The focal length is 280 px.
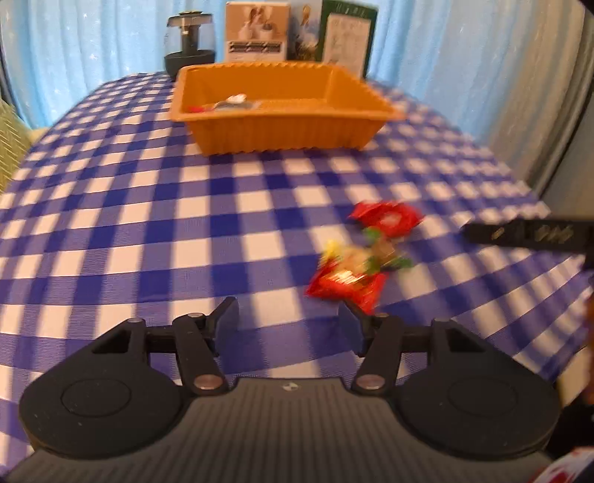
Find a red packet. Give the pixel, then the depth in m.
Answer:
(347, 285), 0.181 m

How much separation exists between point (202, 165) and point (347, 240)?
0.173m

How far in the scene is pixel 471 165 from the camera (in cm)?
36.9

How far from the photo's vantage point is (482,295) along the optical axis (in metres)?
0.196

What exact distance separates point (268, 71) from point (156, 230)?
1.069 feet

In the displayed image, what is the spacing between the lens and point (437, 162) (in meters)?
0.353

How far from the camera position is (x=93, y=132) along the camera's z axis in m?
0.334

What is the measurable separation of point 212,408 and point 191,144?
32.4 cm

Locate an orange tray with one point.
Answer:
(281, 133)

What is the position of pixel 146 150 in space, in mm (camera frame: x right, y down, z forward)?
(-180, -106, 303)

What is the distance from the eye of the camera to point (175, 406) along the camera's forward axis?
0.049m

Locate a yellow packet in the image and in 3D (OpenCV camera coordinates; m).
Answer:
(335, 252), at (0.035, 0.014, 0.208)

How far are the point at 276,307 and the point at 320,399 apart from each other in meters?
0.127

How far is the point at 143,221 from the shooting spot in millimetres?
221

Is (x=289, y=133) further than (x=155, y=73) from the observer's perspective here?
No

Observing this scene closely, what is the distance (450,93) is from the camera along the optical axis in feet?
2.537

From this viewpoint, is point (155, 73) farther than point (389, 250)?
Yes

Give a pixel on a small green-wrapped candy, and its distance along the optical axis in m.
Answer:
(386,252), 0.197 m

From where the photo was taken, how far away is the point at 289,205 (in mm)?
253

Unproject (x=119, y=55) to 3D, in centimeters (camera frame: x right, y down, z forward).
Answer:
(-61.2, -64.8, 70.0)
